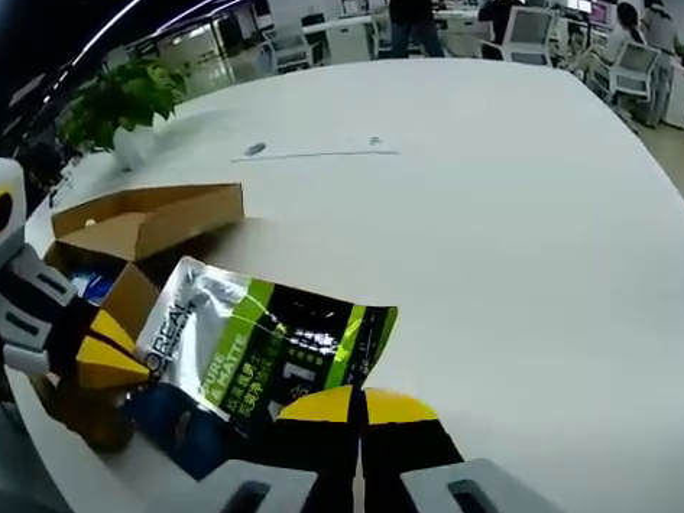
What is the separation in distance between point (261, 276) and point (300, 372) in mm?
168

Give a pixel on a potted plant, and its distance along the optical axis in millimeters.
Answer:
(125, 94), 517 millimeters

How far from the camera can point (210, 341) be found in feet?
0.511

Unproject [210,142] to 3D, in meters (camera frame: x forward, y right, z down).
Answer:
(0.605, -0.297, -0.254)

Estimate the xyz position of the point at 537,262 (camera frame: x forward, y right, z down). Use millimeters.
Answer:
(227, 170, 5)

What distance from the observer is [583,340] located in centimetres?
17.0

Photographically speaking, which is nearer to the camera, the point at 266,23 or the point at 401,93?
the point at 401,93

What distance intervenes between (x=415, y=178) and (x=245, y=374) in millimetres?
286

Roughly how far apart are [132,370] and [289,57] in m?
3.562

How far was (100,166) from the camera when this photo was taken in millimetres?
882

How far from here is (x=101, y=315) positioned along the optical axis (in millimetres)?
145

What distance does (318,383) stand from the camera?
0.130 metres

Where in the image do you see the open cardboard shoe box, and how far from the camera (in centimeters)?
[148, 220], 21.0 centimeters

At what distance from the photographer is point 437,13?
2002 millimetres

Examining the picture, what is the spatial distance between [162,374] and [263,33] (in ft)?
12.163

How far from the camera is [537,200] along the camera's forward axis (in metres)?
0.277

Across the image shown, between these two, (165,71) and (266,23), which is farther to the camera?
(266,23)

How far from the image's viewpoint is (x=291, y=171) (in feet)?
1.361

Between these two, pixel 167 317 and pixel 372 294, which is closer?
pixel 167 317
